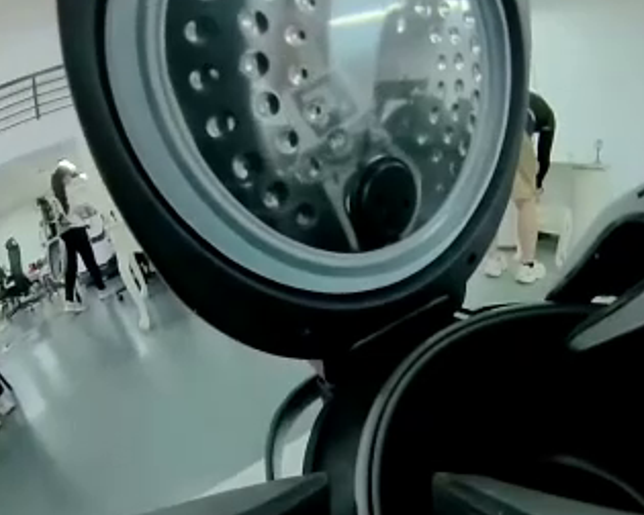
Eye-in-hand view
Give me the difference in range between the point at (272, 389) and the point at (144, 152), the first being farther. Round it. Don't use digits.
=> one hundred twenty-two centimetres
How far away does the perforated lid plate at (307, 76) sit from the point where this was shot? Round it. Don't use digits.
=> thirteen centimetres
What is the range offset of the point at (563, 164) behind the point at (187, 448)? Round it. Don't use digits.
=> ninety-two centimetres
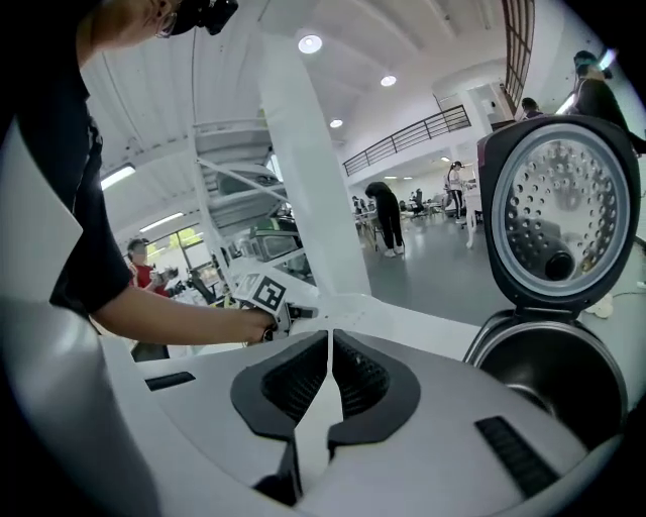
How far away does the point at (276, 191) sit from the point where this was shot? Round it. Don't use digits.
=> eighty-four centimetres
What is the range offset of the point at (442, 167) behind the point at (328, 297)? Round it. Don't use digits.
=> three hundred ten centimetres
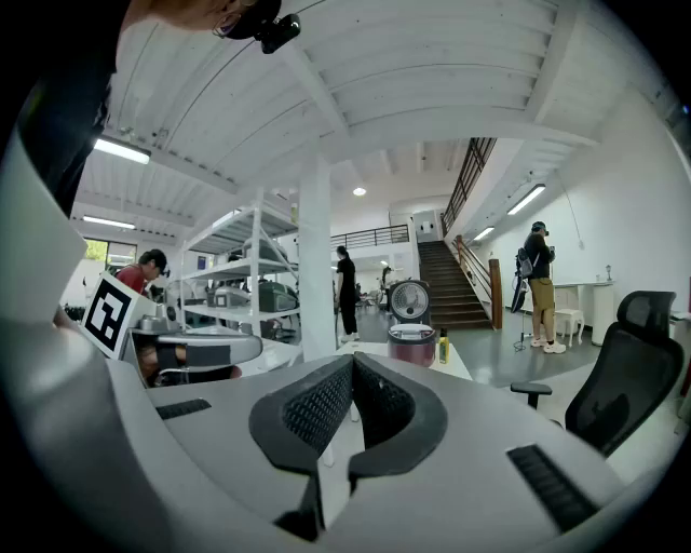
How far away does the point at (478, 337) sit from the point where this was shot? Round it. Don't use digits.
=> two hundred twenty-one centimetres
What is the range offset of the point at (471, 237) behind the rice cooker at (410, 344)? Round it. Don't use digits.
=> three hundred sixty-five centimetres
